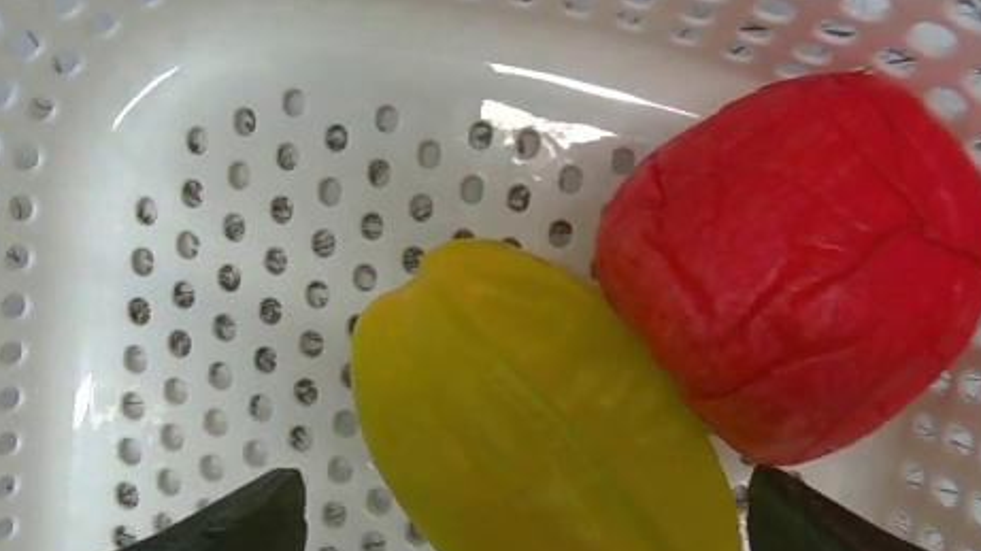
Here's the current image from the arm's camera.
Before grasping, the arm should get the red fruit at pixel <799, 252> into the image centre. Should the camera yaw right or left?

right

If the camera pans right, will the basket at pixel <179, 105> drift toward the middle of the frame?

no

